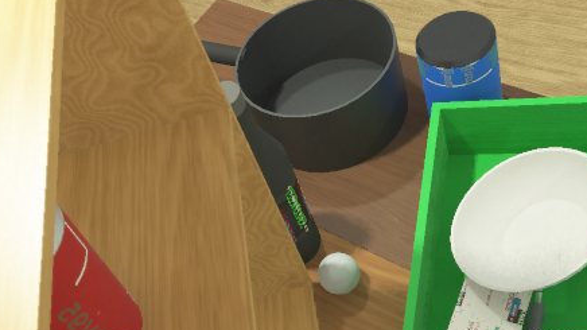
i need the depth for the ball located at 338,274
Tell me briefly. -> Depth: 820 millimetres.
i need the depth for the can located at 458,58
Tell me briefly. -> Depth: 844 millimetres.
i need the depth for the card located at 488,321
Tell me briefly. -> Depth: 735 millimetres.
